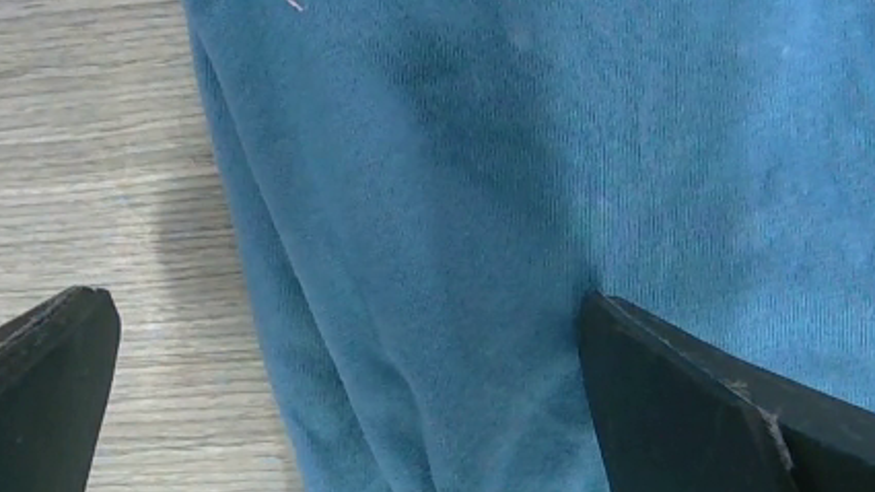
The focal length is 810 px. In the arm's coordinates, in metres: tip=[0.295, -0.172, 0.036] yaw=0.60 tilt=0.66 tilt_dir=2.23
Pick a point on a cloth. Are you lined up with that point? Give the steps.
Cloth: pixel (620, 3)
Where the gripper would land if it went straight down: (346, 311)
Error right in the image ~ 0.045 m
Error up in the image ~ 0.055 m
Image right, in the arm's axes = (cos(yaw), sin(yaw)) = (cos(0.60), sin(0.60)) = (0.825, 0.565)
Image up, in the arm's axes = (-sin(yaw), cos(yaw)) = (-0.565, 0.825)
Move = error right * image right + error up * image up = 0.045 * (0.825, 0.565) + 0.055 * (-0.565, 0.825) = (0.006, 0.071) m
Goal = tip + move = (0.295, -0.172) + (0.006, 0.071) = (0.301, -0.101) m
Distance to move = sqrt(0.006**2 + 0.071**2) = 0.071 m
Lined up (within 0.02 m)? 0.071 >= 0.02, so no
